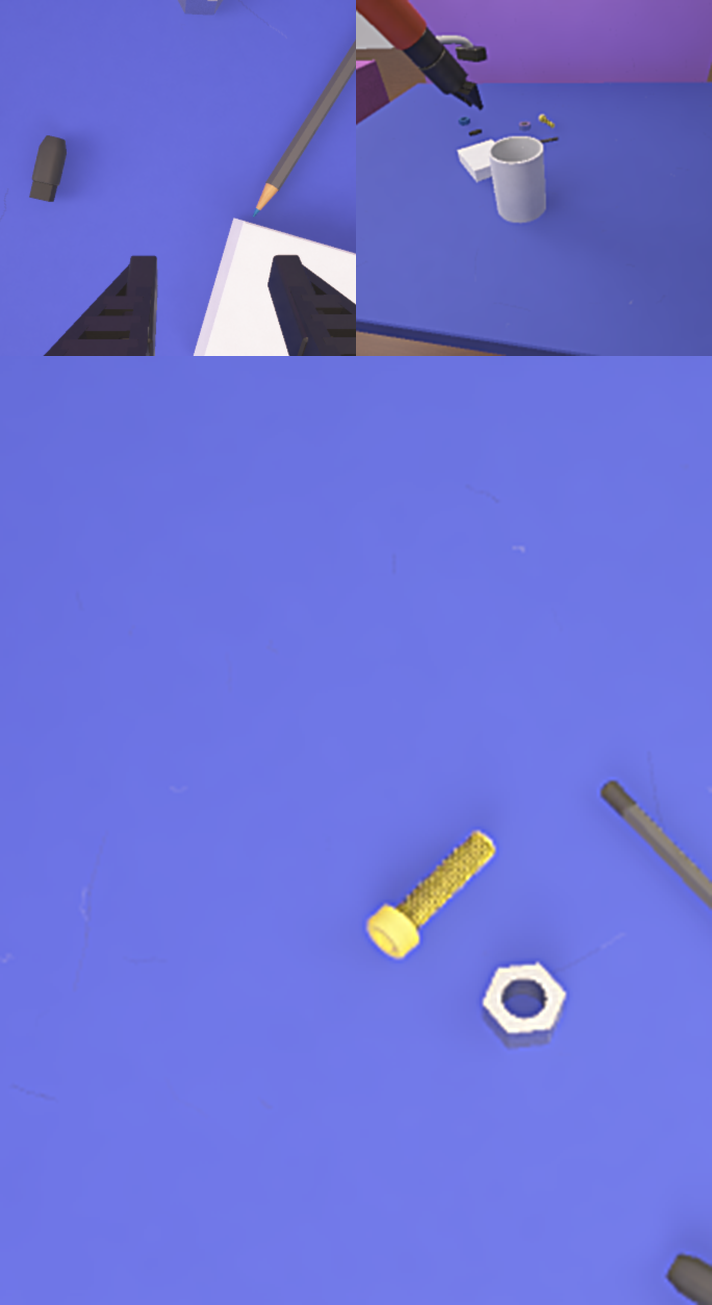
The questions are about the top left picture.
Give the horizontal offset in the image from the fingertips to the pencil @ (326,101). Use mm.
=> Maybe 67 mm to the right.
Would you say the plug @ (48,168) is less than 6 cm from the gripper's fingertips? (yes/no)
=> No.
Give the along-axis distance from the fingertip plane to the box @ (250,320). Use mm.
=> About 40 mm.
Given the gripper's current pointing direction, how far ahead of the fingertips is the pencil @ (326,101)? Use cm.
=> The pencil @ (326,101) is 11.1 cm ahead.
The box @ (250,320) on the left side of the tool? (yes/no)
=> No.
